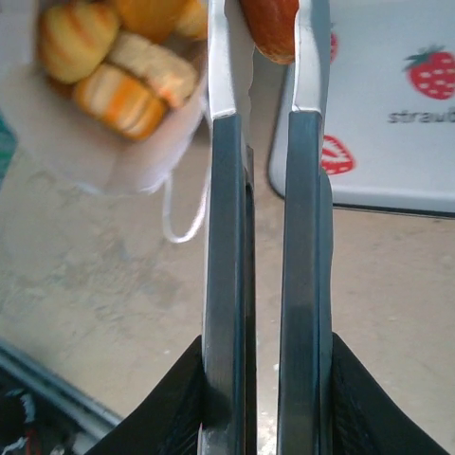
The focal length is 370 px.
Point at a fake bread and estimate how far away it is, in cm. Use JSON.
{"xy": [111, 95], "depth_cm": 36.3}
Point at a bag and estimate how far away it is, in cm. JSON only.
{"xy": [73, 146], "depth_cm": 36.0}
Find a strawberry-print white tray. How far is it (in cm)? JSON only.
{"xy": [445, 120], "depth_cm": 35.7}
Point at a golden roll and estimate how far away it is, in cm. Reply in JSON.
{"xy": [77, 30], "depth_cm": 31.6}
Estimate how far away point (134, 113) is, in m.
0.376
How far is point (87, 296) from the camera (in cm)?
50.0
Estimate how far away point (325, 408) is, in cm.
7.6
